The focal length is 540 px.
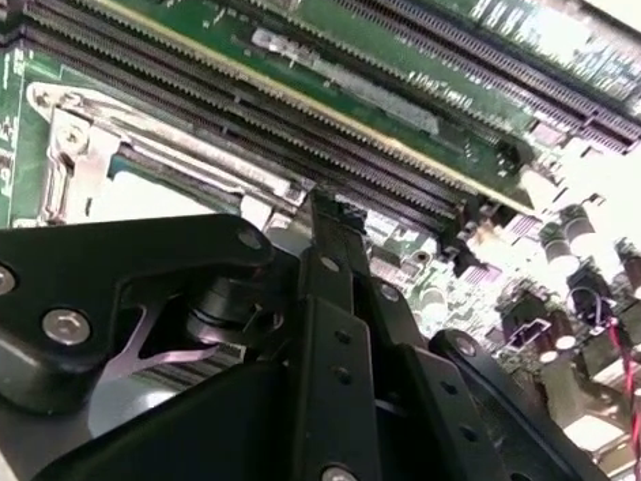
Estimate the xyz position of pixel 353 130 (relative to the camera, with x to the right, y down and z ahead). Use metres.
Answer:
(0.009, -0.030, 0.152)

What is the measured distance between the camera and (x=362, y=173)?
0.522 feet

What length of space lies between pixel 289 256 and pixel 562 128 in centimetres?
8.0

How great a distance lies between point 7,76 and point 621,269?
0.633 feet

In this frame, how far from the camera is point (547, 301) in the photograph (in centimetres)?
18.1

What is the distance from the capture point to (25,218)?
18.5 cm

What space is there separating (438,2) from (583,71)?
0.130 feet

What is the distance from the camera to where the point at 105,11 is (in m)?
0.138

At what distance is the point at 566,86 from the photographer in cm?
13.1

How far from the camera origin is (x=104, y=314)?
7.5 cm

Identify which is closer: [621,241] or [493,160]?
[493,160]

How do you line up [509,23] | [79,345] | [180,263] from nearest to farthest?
[79,345] → [180,263] → [509,23]

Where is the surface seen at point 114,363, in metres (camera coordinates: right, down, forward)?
(-0.035, 0.021, 0.090)

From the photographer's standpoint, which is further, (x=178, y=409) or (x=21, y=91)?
(x=21, y=91)

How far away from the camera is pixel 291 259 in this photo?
0.123 m

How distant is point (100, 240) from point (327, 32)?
81mm

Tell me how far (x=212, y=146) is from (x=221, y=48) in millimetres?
50

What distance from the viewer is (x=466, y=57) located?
12.8cm

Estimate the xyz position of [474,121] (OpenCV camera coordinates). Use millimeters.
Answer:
(40, -31, 145)

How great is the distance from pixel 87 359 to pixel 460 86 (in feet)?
0.373

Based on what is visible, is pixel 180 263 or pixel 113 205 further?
pixel 113 205

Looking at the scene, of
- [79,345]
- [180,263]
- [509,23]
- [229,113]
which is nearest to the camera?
[79,345]

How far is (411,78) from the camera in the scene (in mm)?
142
